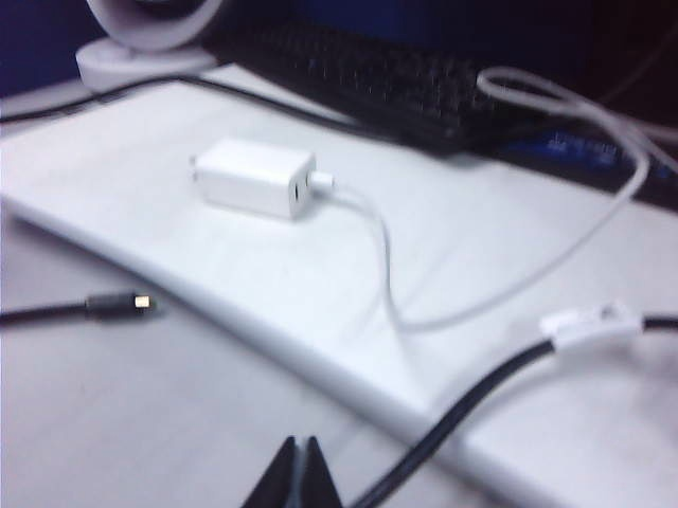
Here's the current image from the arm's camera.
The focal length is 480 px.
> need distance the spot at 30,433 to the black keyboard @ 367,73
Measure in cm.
About 38.8 cm.
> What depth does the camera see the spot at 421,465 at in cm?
About 17.8 cm.
